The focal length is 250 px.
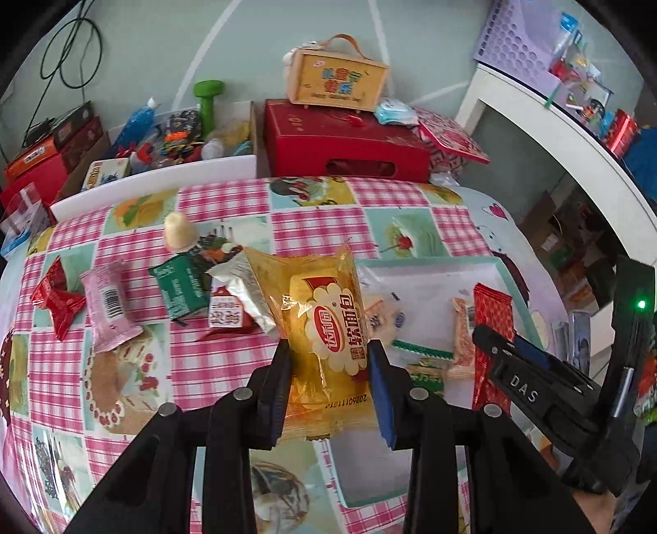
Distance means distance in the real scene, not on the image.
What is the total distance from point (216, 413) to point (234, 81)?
660 mm

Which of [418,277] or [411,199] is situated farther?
[411,199]

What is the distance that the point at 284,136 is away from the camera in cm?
37.4

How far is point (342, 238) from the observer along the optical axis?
315 mm

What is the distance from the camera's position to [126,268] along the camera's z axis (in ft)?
0.764

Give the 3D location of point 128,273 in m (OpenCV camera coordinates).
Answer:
(-0.237, -0.011, 0.232)

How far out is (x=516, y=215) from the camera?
123.3 centimetres

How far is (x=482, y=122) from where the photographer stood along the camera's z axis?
645 millimetres

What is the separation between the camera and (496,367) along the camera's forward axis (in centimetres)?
12.3

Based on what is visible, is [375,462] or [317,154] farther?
[317,154]

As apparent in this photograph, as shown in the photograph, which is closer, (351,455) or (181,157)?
(351,455)

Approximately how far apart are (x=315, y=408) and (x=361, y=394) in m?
0.021

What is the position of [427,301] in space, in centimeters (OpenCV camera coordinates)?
(11.9, 2.3, 28.2)

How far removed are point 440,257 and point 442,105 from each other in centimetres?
64.8

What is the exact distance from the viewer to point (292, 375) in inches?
4.07

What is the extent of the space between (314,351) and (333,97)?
0.565m

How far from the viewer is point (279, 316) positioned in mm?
114

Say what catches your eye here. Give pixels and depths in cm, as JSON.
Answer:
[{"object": "tray", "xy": [431, 267], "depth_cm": 29.9}, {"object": "yellow bread packet", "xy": [325, 325], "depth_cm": 10.4}]
